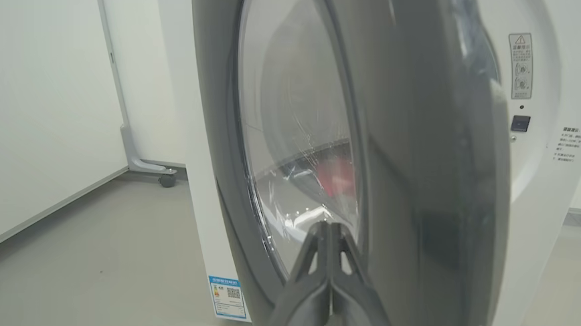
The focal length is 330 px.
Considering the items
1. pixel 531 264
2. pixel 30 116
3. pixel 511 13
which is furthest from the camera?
pixel 30 116

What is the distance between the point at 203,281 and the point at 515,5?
2.376 ft

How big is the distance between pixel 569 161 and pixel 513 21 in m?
0.177

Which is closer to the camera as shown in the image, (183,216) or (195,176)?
(195,176)

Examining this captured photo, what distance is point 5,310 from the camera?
661 millimetres

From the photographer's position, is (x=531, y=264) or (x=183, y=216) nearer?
(x=531, y=264)

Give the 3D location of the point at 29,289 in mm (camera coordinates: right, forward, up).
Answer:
(-546, 716, -267)

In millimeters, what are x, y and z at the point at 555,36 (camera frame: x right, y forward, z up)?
(273, 313, 132)

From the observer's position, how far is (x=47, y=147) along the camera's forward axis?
0.902 metres

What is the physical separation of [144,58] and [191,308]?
2.407 feet

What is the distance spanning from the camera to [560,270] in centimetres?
72.2

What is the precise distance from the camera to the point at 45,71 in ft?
2.812

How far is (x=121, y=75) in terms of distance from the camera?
1065 millimetres

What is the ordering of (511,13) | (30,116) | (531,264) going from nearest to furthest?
(511,13), (531,264), (30,116)

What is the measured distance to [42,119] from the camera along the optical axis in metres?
0.875

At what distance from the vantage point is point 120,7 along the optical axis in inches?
37.98

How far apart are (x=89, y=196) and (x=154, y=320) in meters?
0.636

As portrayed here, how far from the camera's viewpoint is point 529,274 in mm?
419

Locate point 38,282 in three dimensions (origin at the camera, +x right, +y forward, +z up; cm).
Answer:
(-54.1, 73.4, -25.9)

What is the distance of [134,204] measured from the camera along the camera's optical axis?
1047mm

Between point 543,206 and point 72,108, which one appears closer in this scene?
point 543,206

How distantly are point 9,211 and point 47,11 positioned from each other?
0.495 meters

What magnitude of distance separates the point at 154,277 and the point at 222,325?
0.715 ft
